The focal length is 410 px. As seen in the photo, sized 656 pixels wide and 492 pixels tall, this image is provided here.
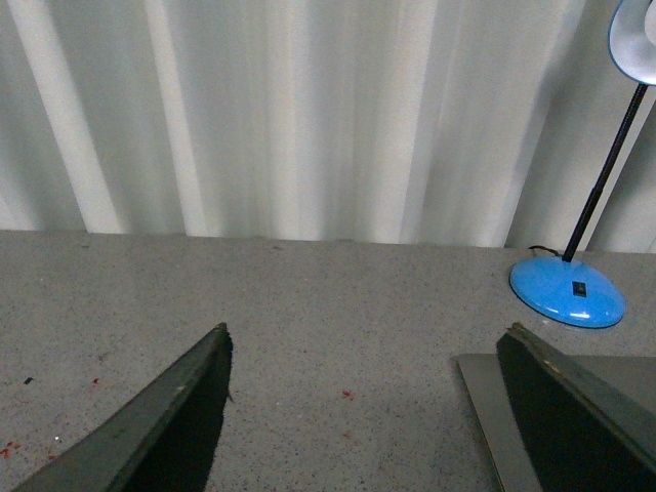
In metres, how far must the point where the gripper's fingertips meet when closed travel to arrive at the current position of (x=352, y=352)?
0.35

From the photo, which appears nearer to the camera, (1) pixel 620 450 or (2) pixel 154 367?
(1) pixel 620 450

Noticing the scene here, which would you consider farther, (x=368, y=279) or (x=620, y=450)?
(x=368, y=279)

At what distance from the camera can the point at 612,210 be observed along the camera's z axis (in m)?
0.62

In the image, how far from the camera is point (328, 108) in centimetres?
53.9

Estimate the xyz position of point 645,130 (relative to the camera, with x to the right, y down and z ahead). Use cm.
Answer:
(43.4, -16.6, 55.2)

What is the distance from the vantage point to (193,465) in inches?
3.16

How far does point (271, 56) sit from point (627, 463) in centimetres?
52.9

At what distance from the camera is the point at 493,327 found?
489 mm

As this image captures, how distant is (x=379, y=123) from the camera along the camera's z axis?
55.0 cm

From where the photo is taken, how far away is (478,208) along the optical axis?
2.041ft

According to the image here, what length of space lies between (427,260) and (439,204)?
8.9 centimetres

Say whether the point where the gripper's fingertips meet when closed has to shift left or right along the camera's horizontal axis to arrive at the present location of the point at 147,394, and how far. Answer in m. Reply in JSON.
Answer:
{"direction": "left", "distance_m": 0.042}

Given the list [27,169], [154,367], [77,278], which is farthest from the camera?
[27,169]

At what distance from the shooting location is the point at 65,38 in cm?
48.5

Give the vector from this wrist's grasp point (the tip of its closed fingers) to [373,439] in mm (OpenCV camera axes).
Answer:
(30, 144, 251)

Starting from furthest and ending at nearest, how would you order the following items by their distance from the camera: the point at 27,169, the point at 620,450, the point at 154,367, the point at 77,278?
the point at 27,169 > the point at 77,278 > the point at 154,367 > the point at 620,450

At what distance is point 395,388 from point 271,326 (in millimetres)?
155

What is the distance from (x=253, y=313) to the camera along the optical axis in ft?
1.60

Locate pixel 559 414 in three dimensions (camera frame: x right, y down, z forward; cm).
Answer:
(4.5, 3.1, 7.9)

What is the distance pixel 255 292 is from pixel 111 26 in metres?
0.37

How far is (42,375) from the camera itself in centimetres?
39.2

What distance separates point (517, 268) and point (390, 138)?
0.26 m

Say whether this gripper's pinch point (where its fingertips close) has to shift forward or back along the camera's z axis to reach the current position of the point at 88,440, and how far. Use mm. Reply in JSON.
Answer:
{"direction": "back", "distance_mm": 40}

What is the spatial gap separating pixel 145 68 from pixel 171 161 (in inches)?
4.91

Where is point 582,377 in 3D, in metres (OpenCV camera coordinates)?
(0.050, 0.025, 0.079)

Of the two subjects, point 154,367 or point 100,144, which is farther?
point 100,144
